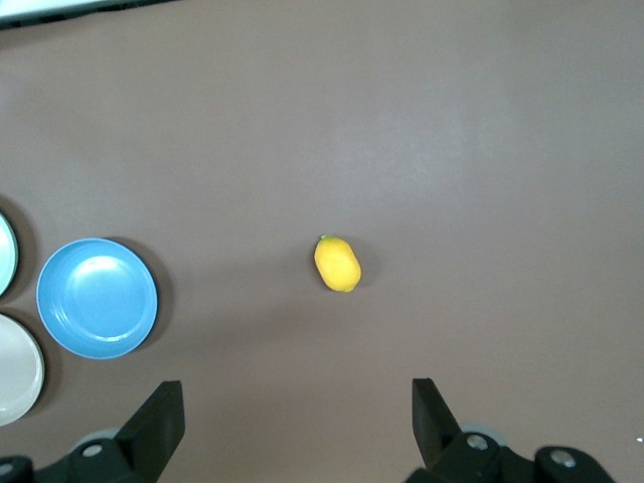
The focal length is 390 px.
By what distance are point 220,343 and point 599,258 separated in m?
0.61

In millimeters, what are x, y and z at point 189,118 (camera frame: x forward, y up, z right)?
(601, 194, -209)

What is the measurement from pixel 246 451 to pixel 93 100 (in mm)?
623

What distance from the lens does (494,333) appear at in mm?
611

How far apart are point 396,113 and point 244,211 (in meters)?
0.28

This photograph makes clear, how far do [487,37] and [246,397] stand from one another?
674 mm

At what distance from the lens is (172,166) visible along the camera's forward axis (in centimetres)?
61.0

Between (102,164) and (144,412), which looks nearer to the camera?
(144,412)

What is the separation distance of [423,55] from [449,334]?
1.403 ft

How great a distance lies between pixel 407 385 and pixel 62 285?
0.58m

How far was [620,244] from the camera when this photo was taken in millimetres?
586

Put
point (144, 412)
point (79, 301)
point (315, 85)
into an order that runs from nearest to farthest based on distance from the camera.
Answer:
point (144, 412), point (315, 85), point (79, 301)

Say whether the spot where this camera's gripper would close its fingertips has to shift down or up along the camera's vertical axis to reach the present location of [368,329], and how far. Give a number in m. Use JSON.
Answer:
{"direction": "down", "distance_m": 0.078}

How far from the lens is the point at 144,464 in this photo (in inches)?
4.58

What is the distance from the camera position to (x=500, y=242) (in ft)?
1.96

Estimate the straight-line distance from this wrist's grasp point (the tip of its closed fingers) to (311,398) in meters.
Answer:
0.51

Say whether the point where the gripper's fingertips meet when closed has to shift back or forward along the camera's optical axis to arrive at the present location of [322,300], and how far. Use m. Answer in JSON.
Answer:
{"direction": "forward", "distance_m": 0.457}

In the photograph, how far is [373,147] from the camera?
592mm

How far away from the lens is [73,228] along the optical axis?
0.63 meters

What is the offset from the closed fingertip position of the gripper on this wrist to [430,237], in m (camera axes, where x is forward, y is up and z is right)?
(0.437, 0.068, 0.174)

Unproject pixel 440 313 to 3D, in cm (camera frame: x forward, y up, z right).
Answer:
(61.2, -11.1, 18.2)

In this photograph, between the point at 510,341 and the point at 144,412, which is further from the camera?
the point at 510,341

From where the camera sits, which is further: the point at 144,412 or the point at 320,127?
the point at 320,127

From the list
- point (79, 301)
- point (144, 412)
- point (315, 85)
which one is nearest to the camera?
point (144, 412)

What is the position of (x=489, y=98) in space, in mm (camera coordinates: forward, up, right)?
(575, 216, 245)

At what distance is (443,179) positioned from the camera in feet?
1.94

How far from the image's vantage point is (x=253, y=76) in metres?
0.59
